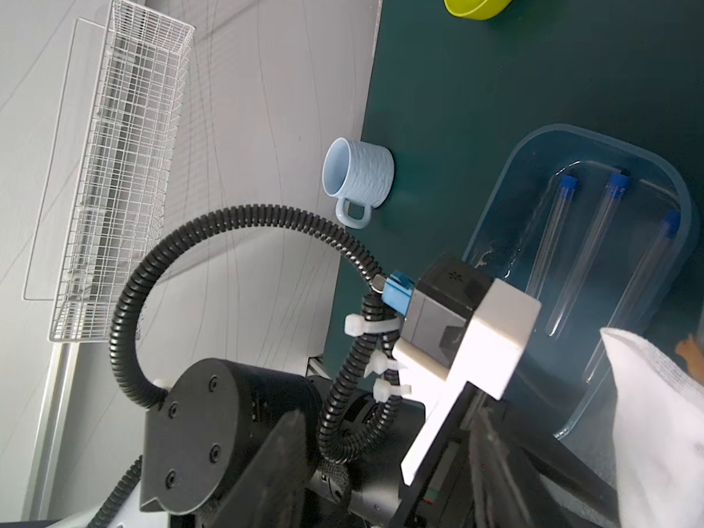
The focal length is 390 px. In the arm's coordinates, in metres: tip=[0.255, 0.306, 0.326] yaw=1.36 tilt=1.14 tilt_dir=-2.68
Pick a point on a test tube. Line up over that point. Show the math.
Test tube: at (617, 182)
Where the gripper would land: (399, 440)
Offset right in the image: about -0.054 m, ignoring height (the point only appears right of the landing spot because of the viewpoint)
Offset up in the image: about 0.159 m
Image right, in the arm's axes = (cos(yaw), sin(yaw)) = (cos(1.36), sin(1.36)) = (0.209, 0.978)
Image up, in the arm's axes = (-sin(yaw), cos(yaw)) = (-0.978, 0.209)
Move = offset right * image right + offset up * image up = -0.054 * (0.209, 0.978) + 0.159 * (-0.978, 0.209) = (-0.167, -0.020) m
New position = tip + move = (0.255, 0.306) + (-0.167, -0.020) = (0.088, 0.286) m
Distance to move = sqrt((-0.167)^2 + (-0.020)^2) = 0.168 m
Lined up already (within 0.02 m)? 0.168 >= 0.02, so no
